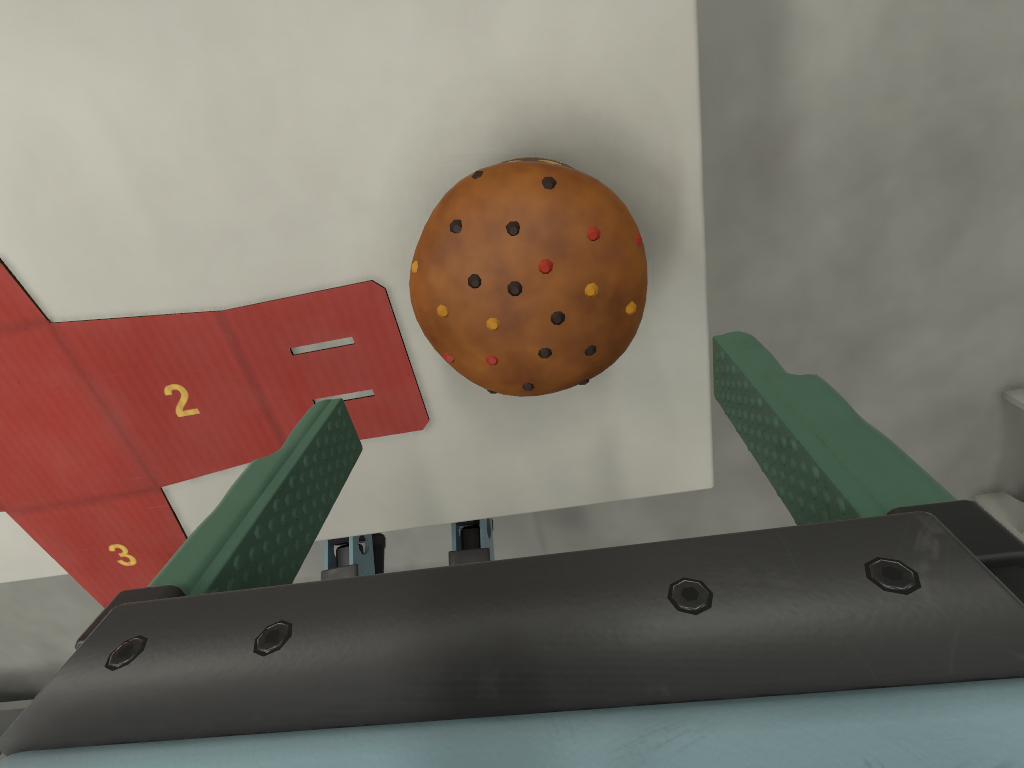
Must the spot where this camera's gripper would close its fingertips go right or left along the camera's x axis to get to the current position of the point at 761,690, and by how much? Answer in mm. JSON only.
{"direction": "right", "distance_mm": 19}

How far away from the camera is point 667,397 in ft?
1.023

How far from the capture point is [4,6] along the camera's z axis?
231 mm

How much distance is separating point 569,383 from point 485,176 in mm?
91

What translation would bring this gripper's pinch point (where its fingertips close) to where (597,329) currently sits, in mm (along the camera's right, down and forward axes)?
(30, -26, 47)

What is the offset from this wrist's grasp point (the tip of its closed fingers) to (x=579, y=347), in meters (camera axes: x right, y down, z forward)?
(0.024, -0.019, 0.050)

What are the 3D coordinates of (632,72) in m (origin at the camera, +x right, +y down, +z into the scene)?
(0.056, -0.145, 0.233)

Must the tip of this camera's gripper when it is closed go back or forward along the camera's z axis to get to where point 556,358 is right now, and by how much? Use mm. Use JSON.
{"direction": "forward", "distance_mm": 52}

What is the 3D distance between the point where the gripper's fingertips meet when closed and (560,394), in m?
0.164

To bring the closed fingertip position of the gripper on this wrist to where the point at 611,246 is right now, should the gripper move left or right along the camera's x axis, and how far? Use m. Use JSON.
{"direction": "right", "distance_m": 0.034}

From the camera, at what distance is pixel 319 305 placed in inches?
11.46

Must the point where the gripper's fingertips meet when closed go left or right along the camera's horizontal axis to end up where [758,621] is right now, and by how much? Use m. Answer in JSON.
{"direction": "right", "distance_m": 0.021}

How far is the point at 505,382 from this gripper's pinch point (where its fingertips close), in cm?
6.4

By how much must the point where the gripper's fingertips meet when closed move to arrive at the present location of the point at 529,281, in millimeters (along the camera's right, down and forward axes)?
(3, -42, 35)

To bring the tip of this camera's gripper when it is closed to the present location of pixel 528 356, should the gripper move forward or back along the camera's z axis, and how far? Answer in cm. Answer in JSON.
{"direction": "forward", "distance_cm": 5.1}

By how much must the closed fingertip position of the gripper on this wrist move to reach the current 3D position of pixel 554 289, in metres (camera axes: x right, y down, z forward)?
(0.012, -0.039, 0.036)

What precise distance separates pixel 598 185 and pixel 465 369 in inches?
3.60

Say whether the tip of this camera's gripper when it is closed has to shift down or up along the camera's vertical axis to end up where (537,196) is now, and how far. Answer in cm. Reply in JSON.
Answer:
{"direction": "up", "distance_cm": 7.2}

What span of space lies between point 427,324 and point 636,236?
9.2 cm

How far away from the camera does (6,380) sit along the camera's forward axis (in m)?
0.324
